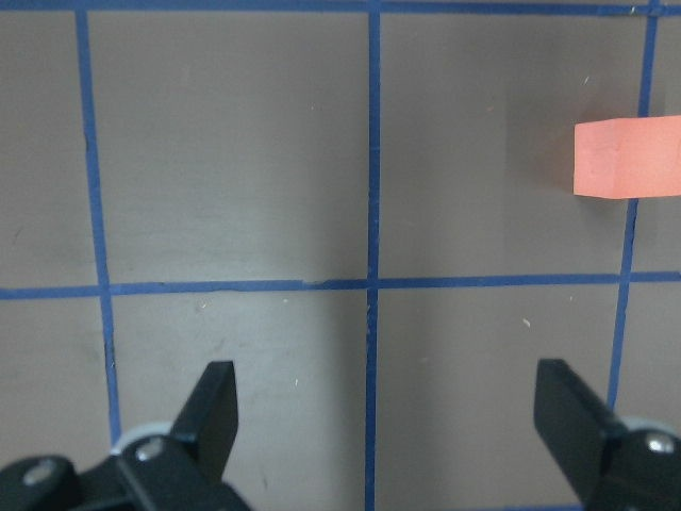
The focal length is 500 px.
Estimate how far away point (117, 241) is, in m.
0.436
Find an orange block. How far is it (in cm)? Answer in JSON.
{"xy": [628, 159], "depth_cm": 39.0}
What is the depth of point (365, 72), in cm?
42.3
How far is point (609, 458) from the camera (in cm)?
10.5
